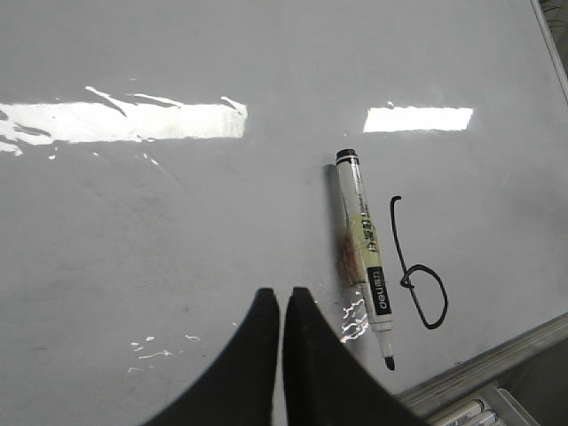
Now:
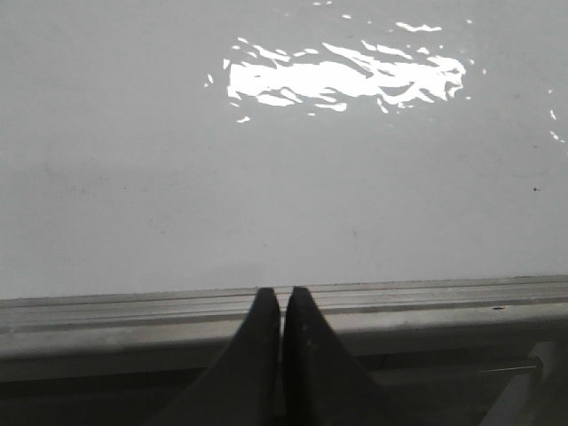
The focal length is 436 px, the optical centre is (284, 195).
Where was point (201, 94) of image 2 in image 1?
out of view
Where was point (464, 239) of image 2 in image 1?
out of view
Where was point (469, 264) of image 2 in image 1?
out of view
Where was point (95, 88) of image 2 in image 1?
out of view
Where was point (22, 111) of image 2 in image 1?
out of view
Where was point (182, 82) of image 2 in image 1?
out of view
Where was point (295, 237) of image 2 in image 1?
out of view
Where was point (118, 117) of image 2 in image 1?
out of view
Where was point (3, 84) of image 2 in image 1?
out of view
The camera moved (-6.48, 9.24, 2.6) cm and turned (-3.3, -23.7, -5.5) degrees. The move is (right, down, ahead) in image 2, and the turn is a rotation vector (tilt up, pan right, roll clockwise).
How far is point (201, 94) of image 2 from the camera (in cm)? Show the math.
Match in image 1: out of view, so can't triangulate
Estimated depth ≈ 18.0 cm
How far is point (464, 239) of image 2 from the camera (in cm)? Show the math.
Match in image 1: out of view, so can't triangulate
Estimated depth ≈ 18.2 cm
